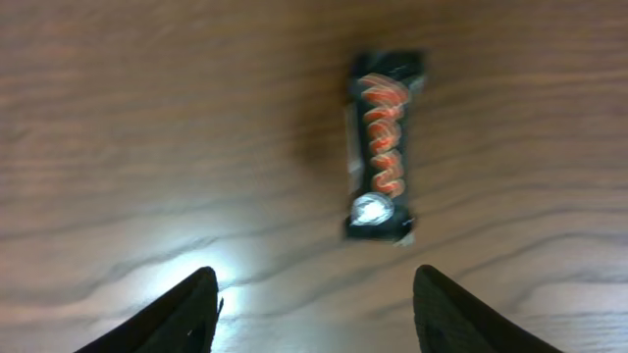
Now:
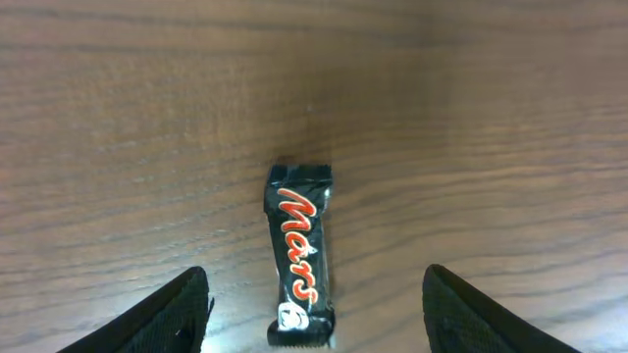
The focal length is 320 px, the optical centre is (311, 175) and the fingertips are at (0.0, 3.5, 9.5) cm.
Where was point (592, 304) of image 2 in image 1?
out of view
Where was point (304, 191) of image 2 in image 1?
[395, 78]
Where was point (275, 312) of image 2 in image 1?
[348, 209]
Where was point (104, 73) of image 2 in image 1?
out of view
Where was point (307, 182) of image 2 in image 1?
[395, 70]
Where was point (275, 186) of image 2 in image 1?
[359, 73]
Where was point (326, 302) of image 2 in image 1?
[405, 198]
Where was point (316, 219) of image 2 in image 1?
[407, 108]
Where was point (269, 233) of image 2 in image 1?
[347, 128]
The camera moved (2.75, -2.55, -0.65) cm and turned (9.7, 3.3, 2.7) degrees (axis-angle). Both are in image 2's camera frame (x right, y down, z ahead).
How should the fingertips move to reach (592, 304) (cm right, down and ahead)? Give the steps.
In image 1: out of view, so can't triangulate
Depth by eye ≈ 16.9 cm
Right of the camera ≈ 15.0 cm
Down from the camera ≈ 6.9 cm
From the fingertips = (right, down, depth) - fingertips = (15.0, 6.9, 16.9) - (0.0, 3.5, 9.5) = (15.0, 3.4, 7.4) cm
Would closing now pinch that exact spot? no
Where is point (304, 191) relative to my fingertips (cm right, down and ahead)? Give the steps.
In image 1: (395, 78)
Lens distortion: small
Without the rotation = (395, 78) rotated by (-9.7, -3.3, -2.7) degrees = (370, 132)
Disparity in x = 370 - 304 = 66 px
Pixels from centre = 370 - 311 = 59 px
Depth = (focal length × move right - pixels from centre × move ahead) / disparity = (320 × 2.75 - 59 × (-0.65)) / 66 = (880 - (-38.35)) / 66 = 918.35 / 66 = 13.9 cm
Right of the camera = (x - centre x) × depth / focal length = (304 - 311) × 13.9 / 320 = -0.3 cm
Down from the camera = (y - centre y) × depth / focal length = (191 - 175) × 13.9 / 320 = 0.7 cm
From the fingertips = (right, down, depth) - fingertips = (-0.3, 0.7, 13.9) - (0.0, 3.5, 9.5) = (-0.3, -2.8, 4.4) cm
Would closing now pinch that exact spot? no
